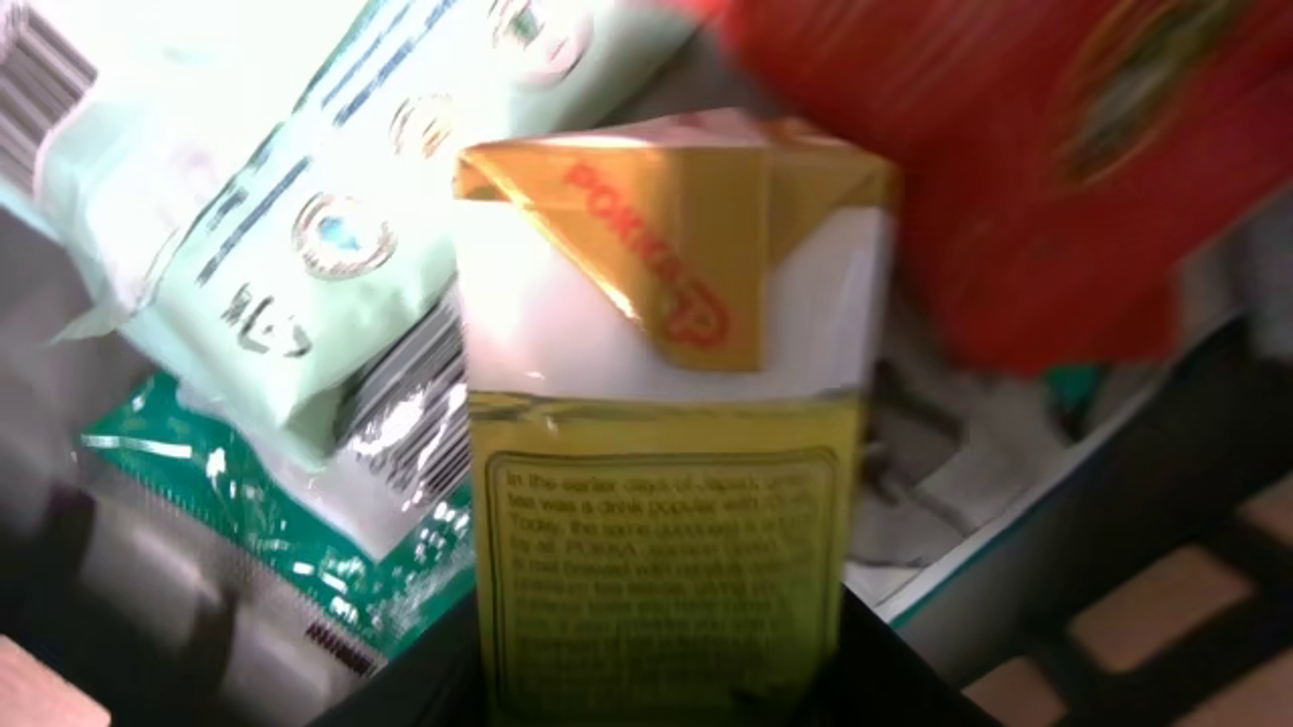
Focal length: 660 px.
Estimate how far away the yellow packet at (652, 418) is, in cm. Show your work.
Real size: about 3.7 cm
Opposite edges: (471, 418), (861, 418)
Size in the image = 861 - 471 = 390 px
Depth = focal length * real size / size in the image = 660 * 3.7 / 390 = 6.3 cm
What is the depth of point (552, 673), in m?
0.07
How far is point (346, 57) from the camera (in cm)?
8.8
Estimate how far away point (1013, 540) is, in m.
0.13
